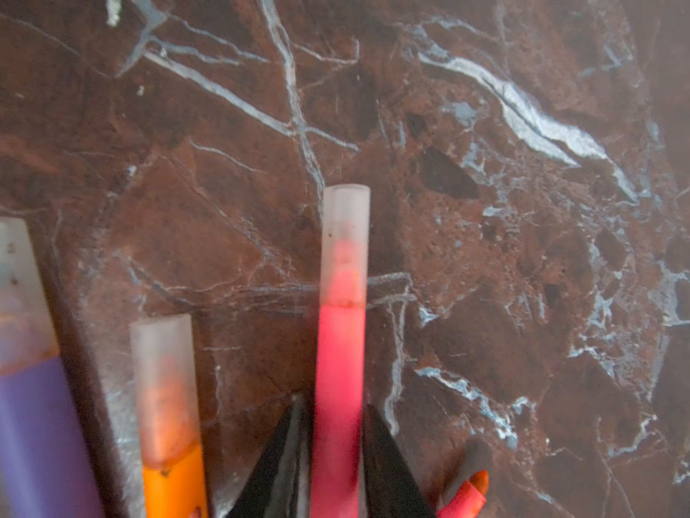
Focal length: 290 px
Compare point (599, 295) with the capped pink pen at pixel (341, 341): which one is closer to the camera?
the capped pink pen at pixel (341, 341)
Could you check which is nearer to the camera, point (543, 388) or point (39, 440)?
point (39, 440)
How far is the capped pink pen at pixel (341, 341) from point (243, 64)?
90 mm
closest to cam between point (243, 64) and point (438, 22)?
point (243, 64)
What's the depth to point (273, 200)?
96 mm
